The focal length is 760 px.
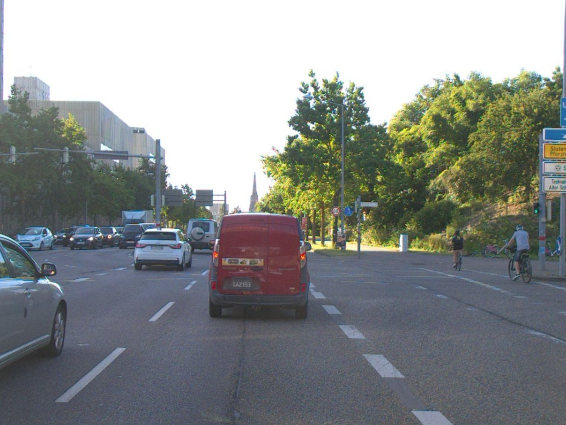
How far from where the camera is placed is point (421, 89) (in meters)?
77.2

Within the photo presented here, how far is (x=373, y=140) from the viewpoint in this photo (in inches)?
2115

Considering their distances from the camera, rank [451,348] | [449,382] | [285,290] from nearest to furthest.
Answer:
[449,382], [451,348], [285,290]

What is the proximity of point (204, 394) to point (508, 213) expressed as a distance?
4822cm

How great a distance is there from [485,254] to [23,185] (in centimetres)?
3894

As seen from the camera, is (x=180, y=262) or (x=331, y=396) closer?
(x=331, y=396)

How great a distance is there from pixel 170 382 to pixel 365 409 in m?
2.07

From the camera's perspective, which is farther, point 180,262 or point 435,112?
point 435,112

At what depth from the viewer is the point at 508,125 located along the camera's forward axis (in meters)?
51.5

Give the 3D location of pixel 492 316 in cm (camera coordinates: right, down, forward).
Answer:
(380, 181, 1381)

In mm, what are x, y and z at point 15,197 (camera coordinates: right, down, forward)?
(-26407, -1430, 74267)

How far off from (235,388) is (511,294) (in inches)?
485

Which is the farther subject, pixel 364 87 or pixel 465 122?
pixel 465 122

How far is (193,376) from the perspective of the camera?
774 cm

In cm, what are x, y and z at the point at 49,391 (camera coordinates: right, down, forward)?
(-213, 156, 681)

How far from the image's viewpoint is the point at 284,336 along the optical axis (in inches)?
428

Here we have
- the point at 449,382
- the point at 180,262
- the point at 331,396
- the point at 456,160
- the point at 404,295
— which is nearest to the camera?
the point at 331,396

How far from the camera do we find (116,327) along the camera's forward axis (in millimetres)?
11335

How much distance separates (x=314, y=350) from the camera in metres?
9.66

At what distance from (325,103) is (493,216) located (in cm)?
1419

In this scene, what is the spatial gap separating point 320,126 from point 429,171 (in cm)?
2219

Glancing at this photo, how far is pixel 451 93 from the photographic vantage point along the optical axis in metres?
70.1

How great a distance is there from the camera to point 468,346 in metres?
10.4
